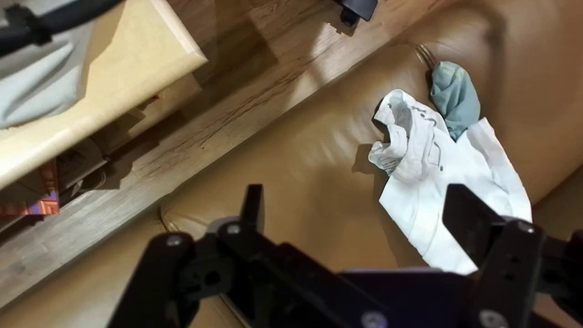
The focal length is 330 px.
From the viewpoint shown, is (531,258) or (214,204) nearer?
(531,258)

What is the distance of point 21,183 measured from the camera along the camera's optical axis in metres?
0.66

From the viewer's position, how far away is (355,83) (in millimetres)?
648

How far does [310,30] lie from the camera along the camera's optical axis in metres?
1.07

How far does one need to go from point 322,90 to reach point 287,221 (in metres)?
0.28

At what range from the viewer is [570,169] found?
0.82 meters

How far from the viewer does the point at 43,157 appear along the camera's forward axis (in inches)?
19.66

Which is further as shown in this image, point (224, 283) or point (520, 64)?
point (520, 64)

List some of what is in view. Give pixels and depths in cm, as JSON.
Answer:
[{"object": "white garment", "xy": [423, 168], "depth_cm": 58.0}, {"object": "blue-green cloth", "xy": [455, 98], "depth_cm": 65.4}]

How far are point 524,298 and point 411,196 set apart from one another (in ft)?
1.74

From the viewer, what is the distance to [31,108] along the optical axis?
460 millimetres

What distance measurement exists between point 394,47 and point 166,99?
1.790 feet

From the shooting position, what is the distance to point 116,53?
1.686 ft

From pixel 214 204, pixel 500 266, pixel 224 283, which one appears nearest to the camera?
pixel 500 266

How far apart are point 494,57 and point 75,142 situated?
2.634 feet

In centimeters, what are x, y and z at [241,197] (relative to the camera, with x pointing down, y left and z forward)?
(5.6, 9.0, 56.9)

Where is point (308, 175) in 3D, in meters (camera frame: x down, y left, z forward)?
(0.018, -0.026, 0.591)

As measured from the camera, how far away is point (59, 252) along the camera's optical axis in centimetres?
90.3
